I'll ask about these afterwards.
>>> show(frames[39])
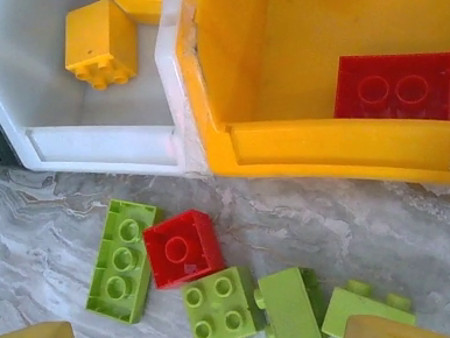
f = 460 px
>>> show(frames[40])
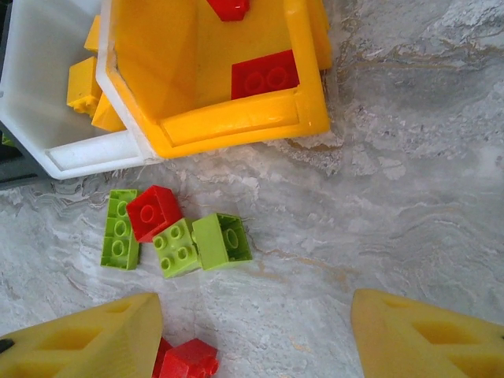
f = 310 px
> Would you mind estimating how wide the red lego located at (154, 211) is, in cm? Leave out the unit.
3.8
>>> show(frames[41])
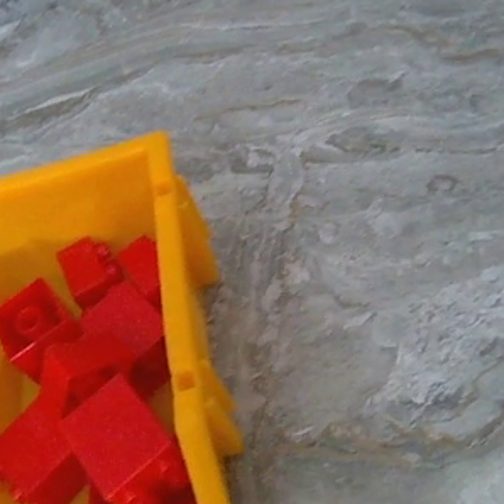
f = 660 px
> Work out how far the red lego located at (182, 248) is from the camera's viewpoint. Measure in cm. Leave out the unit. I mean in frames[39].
23.1
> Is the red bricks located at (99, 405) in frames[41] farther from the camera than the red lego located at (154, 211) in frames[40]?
Yep.
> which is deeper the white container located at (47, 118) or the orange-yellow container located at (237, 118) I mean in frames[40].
white container
